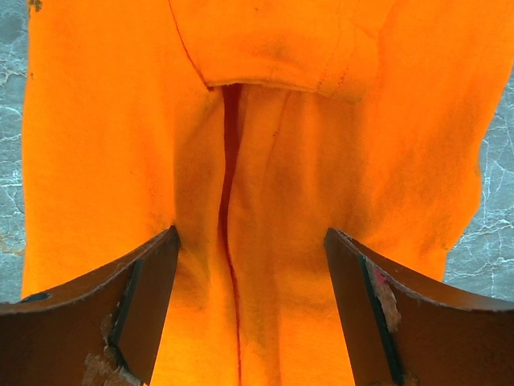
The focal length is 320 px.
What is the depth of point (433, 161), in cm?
13.9
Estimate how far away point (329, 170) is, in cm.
13.9
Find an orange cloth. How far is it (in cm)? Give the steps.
Position in the image: (348, 124)
Edge pixels: (25, 193), (479, 193)
Span in pixels = 479 - 25 = 454 px
Real span ~ 20.3 cm
Depth = focal length * real span / span in pixels = 320 * 20.3 / 454 = 14.3 cm
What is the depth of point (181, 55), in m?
0.12
